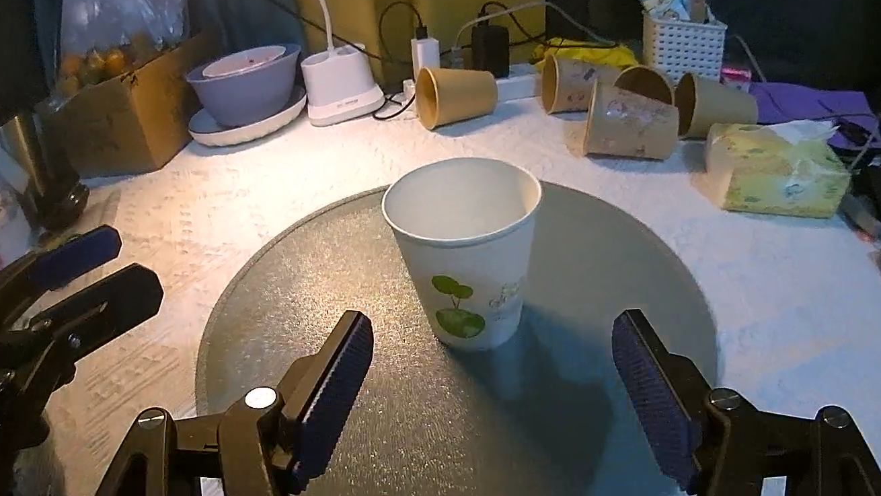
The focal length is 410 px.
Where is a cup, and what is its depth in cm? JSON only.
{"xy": [462, 218], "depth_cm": 22.1}
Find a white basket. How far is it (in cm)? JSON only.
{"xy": [678, 48], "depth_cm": 44.7}
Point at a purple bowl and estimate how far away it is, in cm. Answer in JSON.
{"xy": [237, 99], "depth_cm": 42.5}
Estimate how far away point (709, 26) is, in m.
0.422
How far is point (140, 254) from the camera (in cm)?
27.1
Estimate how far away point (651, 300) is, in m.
0.232
